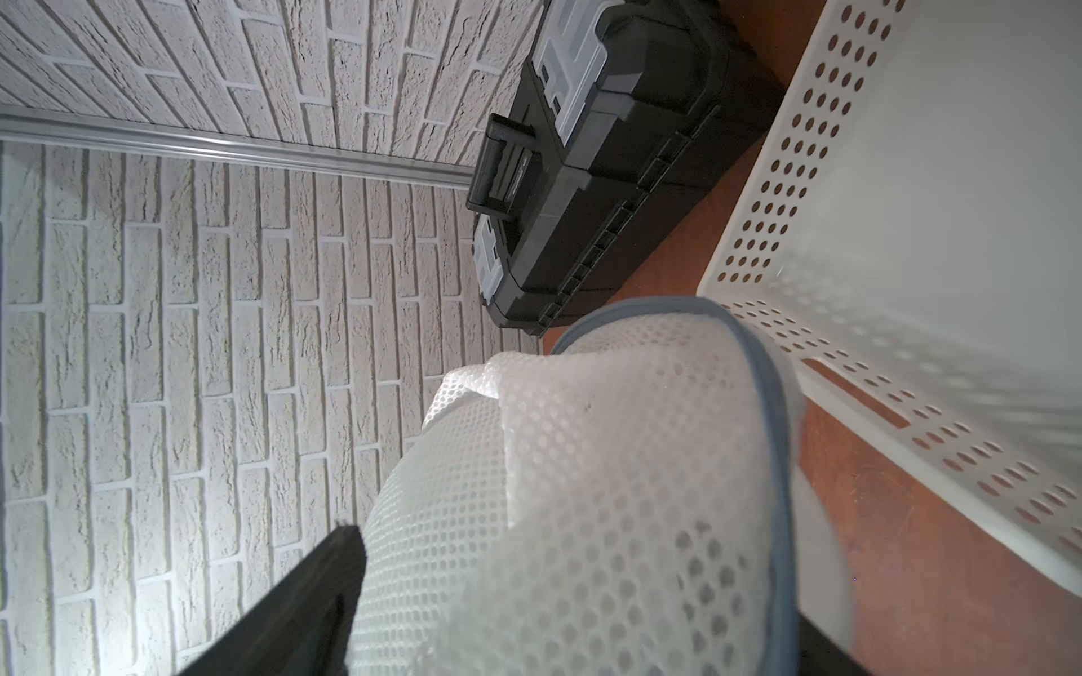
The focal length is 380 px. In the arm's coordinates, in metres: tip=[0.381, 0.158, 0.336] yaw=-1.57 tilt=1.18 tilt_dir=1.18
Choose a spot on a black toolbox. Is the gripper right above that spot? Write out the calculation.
Black toolbox: pixel (603, 175)
Spot straight below the gripper: (1026, 404)
Error right in the picture ~ -0.230 m
Error up in the picture ~ 0.162 m
Picture right, in the arm's axes = (cos(yaw), sin(yaw)) = (cos(-1.57), sin(-1.57)) = (0.001, -1.000)
Picture up, in the arm's axes = (-sin(yaw), cos(yaw)) = (1.000, 0.001)
Move = error right * picture right + error up * picture up = -0.230 * (0.001, -1.000) + 0.162 * (1.000, 0.001) = (0.162, 0.230) m
New position = tip + move = (0.381, 0.158) + (0.162, 0.230) = (0.543, 0.388) m
Distance to move = sqrt(0.162**2 + 0.230**2) = 0.281 m
Lined up (within 0.02 m)? 0.281 >= 0.02, so no
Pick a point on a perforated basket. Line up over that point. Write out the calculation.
Perforated basket: pixel (820, 175)
Spot straight below the gripper: (1026, 404)
Error right in the picture ~ -0.115 m
Error up in the picture ~ 0.150 m
Picture right, in the arm's axes = (cos(yaw), sin(yaw)) = (cos(-1.57), sin(-1.57)) = (0.001, -1.000)
Picture up, in the arm's axes = (-sin(yaw), cos(yaw)) = (1.000, 0.001)
Move = error right * picture right + error up * picture up = -0.115 * (0.001, -1.000) + 0.150 * (1.000, 0.001) = (0.150, 0.115) m
New position = tip + move = (0.381, 0.158) + (0.150, 0.115) = (0.531, 0.273) m
Distance to move = sqrt(0.150**2 + 0.115**2) = 0.189 m
Lined up before the move (within 0.02 m)? 0.189 >= 0.02, so no
